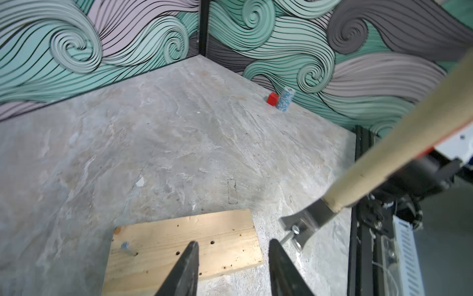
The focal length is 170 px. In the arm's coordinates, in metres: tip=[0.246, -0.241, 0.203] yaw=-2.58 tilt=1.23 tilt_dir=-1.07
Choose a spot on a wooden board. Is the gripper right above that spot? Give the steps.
Wooden board: pixel (135, 275)
Spot straight below the gripper: (209, 289)
Error right in the image: about -0.095 m
Error up in the image: about 0.007 m
Image right, in the arm's axes = (cos(yaw), sin(yaw)) = (cos(-2.58), sin(-2.58)) = (-0.846, -0.533)
Image up, in the arm's axes = (-sin(yaw), cos(yaw)) = (0.533, -0.846)
Move = error right * image right + error up * image up = -0.095 * (-0.846, -0.533) + 0.007 * (0.533, -0.846) = (0.084, 0.045) m
New position = tip + move = (0.246, -0.241) + (0.084, 0.045) = (0.330, -0.196) m
Distance to move = sqrt(0.084^2 + 0.045^2) = 0.095 m
Lined up (within 0.02 m)? 0.095 >= 0.02, so no
